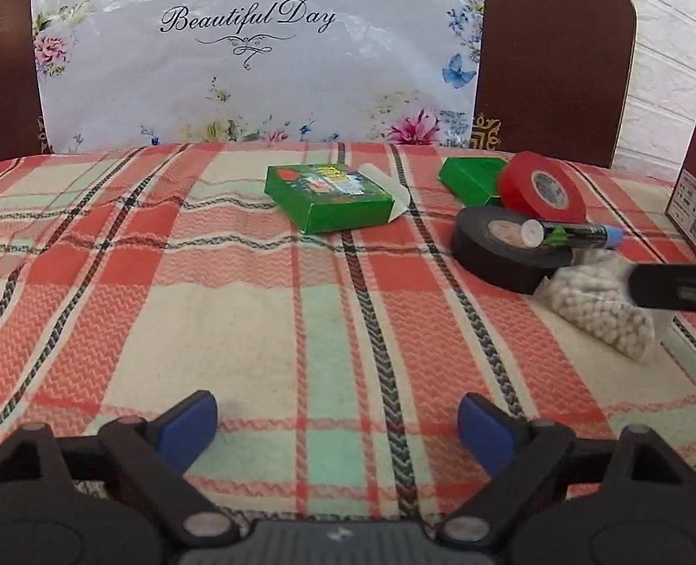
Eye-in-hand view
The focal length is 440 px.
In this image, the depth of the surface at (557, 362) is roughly 17.4 centimetres.
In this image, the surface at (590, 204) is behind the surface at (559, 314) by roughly 13.2 centimetres.
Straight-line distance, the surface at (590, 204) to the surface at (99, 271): 36.9 centimetres.
